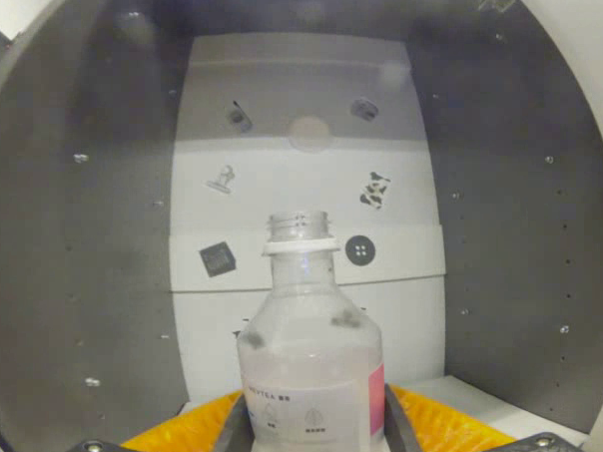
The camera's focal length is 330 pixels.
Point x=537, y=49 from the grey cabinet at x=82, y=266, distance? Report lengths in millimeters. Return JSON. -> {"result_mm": 426}
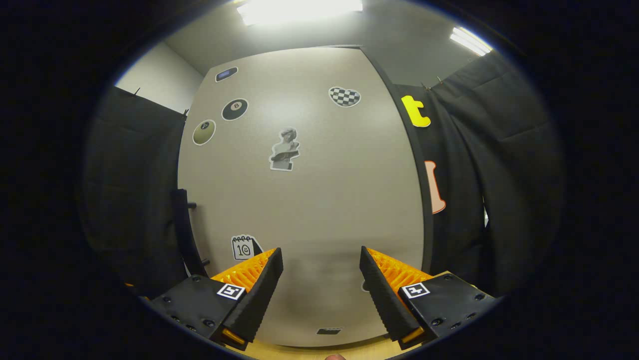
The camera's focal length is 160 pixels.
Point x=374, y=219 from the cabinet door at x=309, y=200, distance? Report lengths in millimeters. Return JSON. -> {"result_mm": 84}
